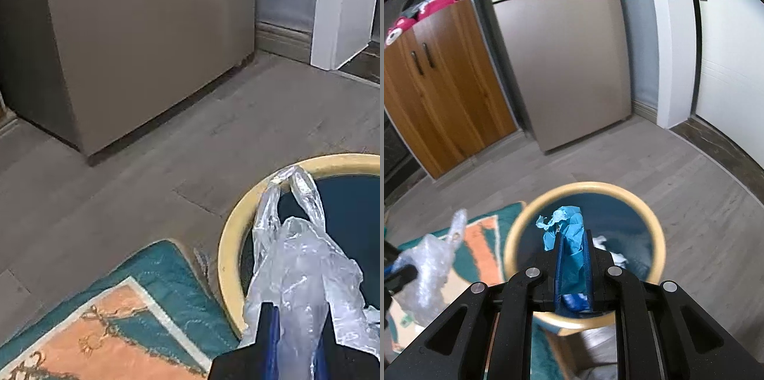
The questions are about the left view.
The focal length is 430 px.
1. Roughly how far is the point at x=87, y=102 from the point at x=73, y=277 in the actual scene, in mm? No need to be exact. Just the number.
319
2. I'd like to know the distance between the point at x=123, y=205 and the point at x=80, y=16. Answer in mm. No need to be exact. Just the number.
346
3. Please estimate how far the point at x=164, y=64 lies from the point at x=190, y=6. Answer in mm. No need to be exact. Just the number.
138
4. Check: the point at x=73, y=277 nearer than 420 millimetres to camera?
No.
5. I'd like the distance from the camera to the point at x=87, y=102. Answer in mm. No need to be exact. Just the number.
795
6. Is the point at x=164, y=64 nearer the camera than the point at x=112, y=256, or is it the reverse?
point at x=112, y=256
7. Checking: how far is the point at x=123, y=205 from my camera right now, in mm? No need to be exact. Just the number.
789
